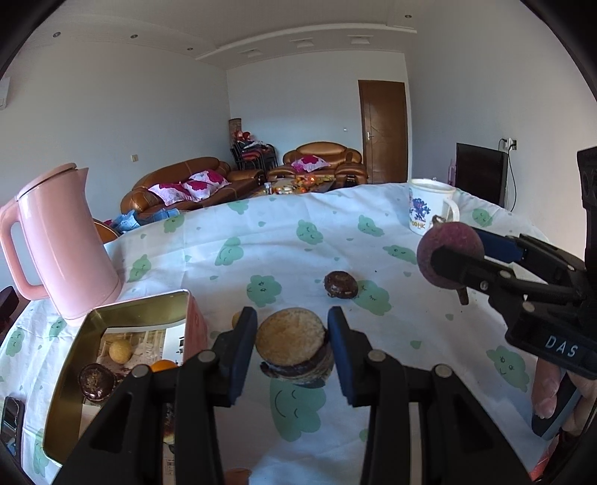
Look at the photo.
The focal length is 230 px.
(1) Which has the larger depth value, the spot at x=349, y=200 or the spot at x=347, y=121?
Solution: spot at x=347, y=121
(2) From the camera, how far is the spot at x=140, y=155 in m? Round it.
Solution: 2.2
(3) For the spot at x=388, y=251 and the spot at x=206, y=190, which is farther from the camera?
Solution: spot at x=206, y=190
